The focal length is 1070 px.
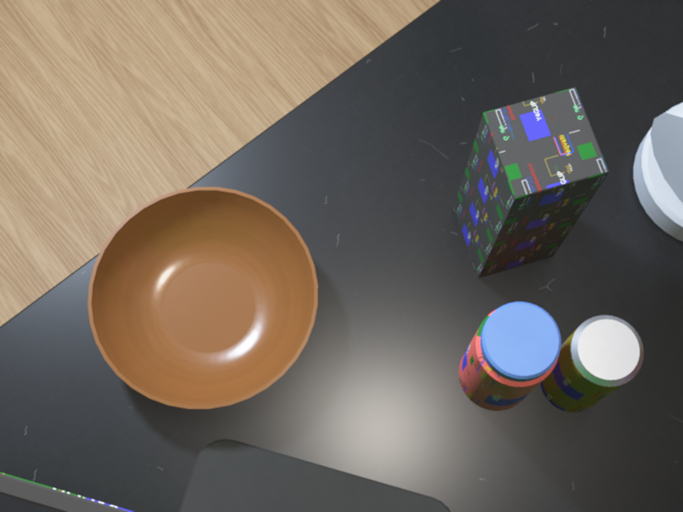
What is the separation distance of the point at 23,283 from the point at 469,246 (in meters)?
1.043

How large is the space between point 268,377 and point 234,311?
7.9cm

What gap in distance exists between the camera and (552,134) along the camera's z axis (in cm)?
75.4

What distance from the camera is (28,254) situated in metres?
1.773

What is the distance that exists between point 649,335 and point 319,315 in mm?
284

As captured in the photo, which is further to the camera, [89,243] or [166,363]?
[89,243]

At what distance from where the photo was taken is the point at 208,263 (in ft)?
3.067

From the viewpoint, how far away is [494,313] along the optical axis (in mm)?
781

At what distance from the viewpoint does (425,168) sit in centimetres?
96.5

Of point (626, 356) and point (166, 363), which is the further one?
point (166, 363)

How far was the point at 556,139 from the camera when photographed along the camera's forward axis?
753 mm

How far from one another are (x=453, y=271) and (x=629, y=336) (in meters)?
0.195

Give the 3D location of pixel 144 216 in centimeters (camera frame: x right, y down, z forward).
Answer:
(-16.7, -3.3, 90.9)

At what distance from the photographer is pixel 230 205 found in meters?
0.919

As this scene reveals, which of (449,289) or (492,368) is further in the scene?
(449,289)

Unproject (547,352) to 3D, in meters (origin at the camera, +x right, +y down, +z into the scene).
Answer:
(0.148, 0.069, 0.772)

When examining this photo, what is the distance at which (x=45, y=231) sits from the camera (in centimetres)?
178.4
